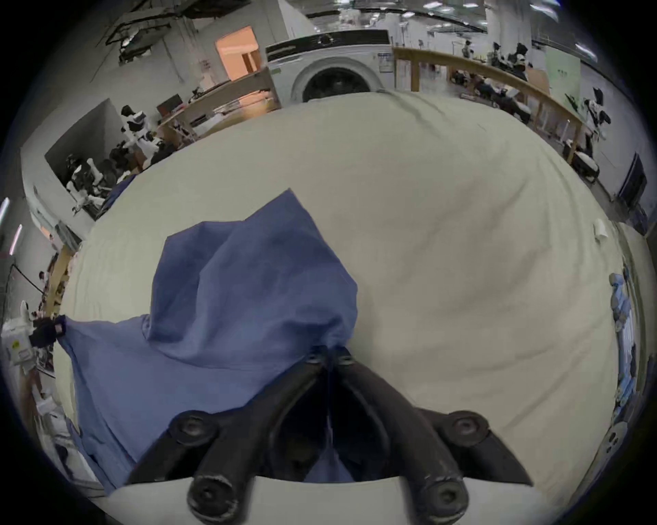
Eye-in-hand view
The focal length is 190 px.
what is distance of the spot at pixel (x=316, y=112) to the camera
about 35.8 cm
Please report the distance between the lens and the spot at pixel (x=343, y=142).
about 24.5 cm
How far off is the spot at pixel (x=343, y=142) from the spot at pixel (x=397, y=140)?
about 7.7 cm
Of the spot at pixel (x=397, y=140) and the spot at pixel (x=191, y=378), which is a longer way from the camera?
the spot at pixel (x=397, y=140)
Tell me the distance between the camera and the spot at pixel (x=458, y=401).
about 8.1 cm
